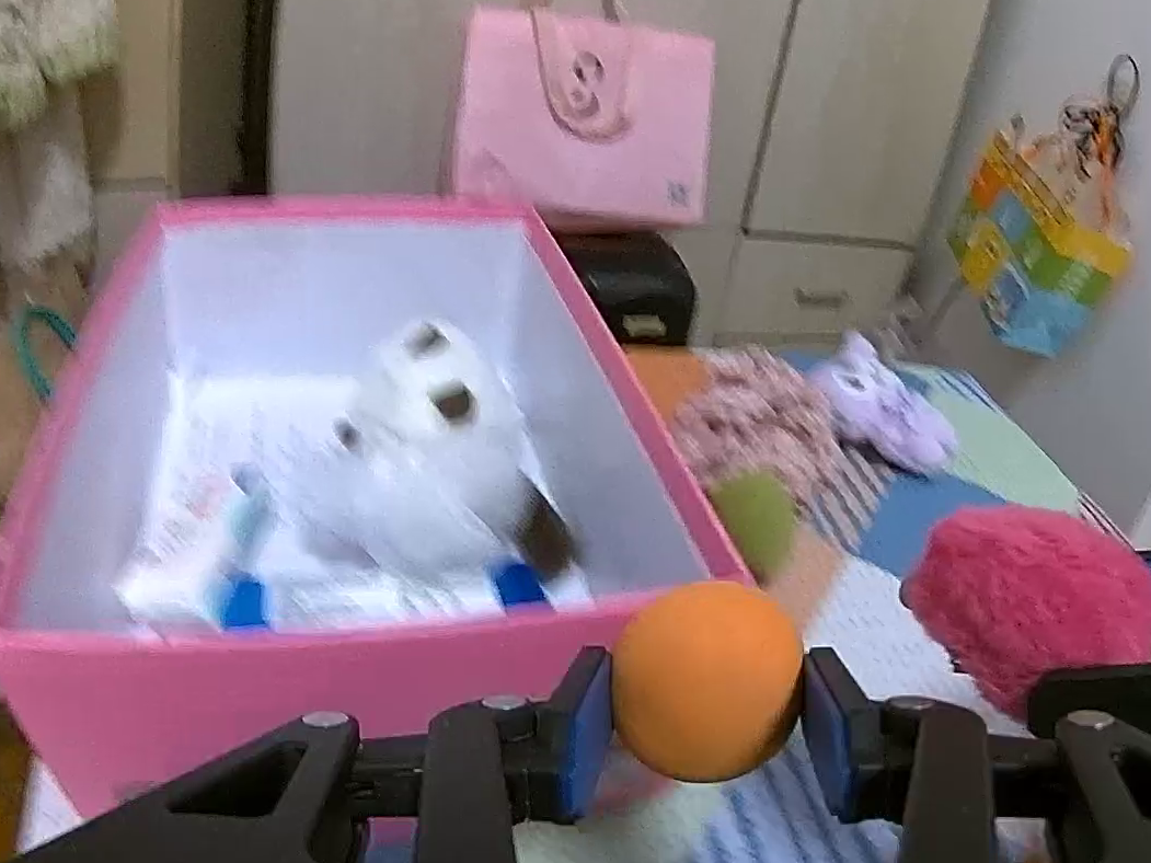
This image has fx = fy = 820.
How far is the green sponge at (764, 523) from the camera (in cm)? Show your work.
Actual size ≈ 4.6 cm
Endpoints: (738, 476), (786, 561)
Size in the image = √((786 - 738)² + (561 - 476)²) = 98 px
Distance = focal length · actual size / size in the image = 820 · 4.6 / 98 = 38.5 cm
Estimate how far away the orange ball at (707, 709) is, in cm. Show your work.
Actual size ≈ 3.5 cm
Endpoints: (707, 582), (707, 781)
Size in the image = 781 - 582 = 199 px
Distance = focal length · actual size / size in the image = 820 · 3.5 / 199 = 14.4 cm
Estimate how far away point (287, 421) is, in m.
0.40
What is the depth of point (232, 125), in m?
1.08
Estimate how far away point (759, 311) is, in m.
1.36
